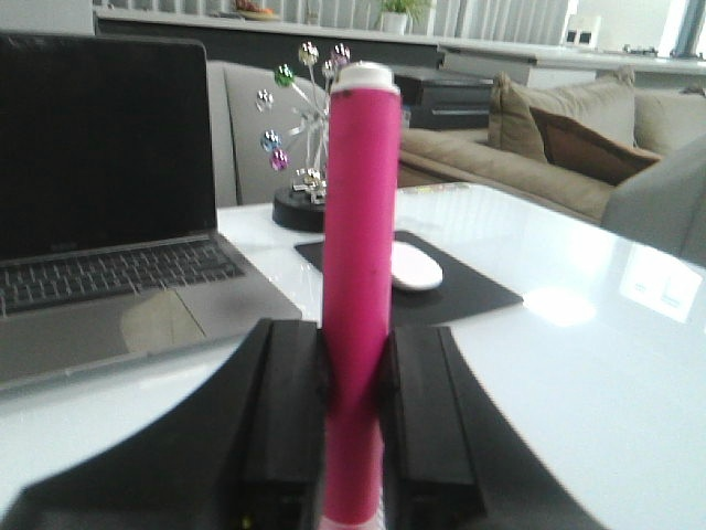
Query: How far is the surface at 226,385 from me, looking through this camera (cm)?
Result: 8.8 centimeters or so.
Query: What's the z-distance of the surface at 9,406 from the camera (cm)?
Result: Close to 34.0 centimeters.
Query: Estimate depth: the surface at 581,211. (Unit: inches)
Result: Close to 48.1 inches.
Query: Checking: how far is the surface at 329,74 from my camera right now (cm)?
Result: Around 63.9 centimeters.
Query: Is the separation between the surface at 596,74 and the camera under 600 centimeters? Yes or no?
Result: yes
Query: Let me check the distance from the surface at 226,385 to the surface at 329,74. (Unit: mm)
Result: Somewhere around 593 millimeters.
